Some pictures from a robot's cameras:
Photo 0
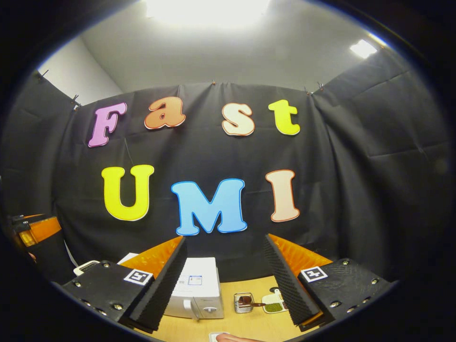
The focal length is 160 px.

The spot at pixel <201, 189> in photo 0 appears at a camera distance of 714 mm.
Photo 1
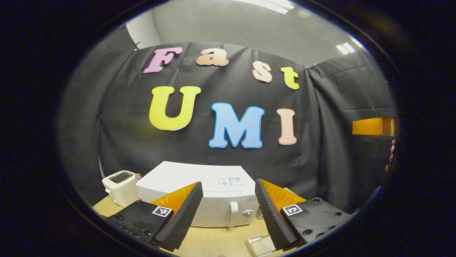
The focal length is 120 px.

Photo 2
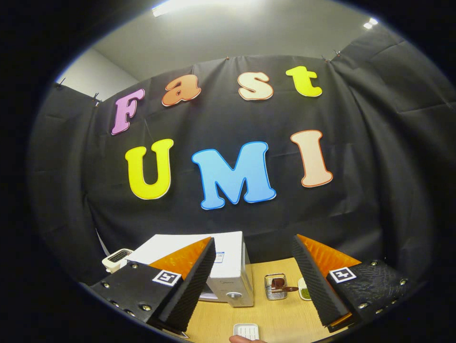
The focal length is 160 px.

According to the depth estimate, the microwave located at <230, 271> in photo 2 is 304 mm from the camera.
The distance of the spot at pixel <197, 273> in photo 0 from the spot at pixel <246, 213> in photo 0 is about 404 mm.
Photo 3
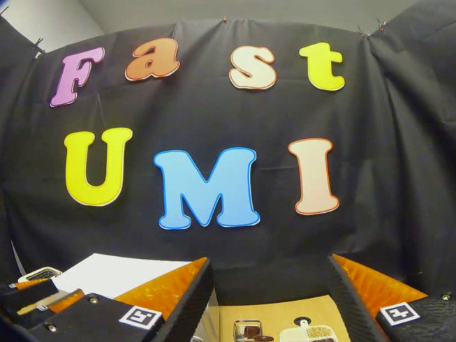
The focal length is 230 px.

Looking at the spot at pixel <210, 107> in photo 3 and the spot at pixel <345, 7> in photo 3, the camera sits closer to the spot at pixel <210, 107> in photo 3.
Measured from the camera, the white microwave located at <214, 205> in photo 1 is 290 mm away.
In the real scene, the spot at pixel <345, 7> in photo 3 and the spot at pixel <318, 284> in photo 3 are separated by 1835 mm, point to point.
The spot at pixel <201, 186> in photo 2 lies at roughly 689 mm from the camera.
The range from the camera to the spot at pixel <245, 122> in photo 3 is 784 mm.
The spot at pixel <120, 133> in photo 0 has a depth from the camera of 668 mm.
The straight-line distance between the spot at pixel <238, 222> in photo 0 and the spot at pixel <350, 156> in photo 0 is 764 mm.
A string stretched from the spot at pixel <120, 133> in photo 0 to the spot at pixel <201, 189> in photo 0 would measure 586 mm.
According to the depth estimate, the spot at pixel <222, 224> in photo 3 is 758 mm from the camera.
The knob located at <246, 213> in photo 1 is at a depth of 298 mm.
